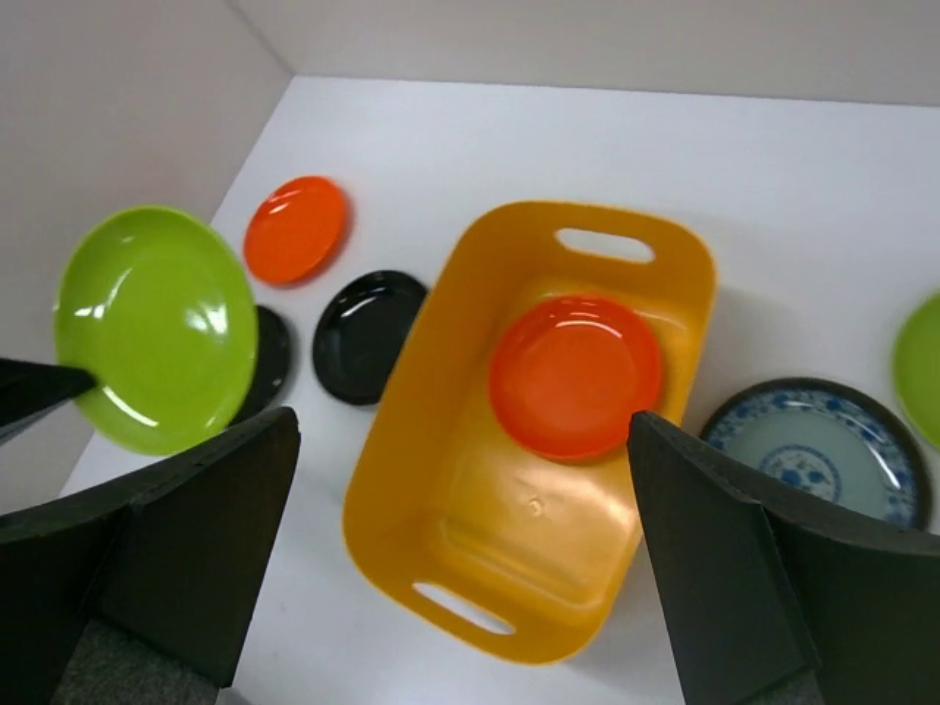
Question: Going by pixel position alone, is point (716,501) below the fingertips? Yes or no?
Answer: Yes.

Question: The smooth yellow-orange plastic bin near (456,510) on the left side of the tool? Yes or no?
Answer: Yes.

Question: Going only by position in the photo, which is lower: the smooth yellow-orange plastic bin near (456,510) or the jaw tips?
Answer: The smooth yellow-orange plastic bin near (456,510).

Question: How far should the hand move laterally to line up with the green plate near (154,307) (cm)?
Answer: Left 20.2 centimetres.

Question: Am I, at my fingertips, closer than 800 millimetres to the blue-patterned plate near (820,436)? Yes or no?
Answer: Yes.

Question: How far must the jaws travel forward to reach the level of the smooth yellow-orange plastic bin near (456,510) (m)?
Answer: Around 0.137 metres.

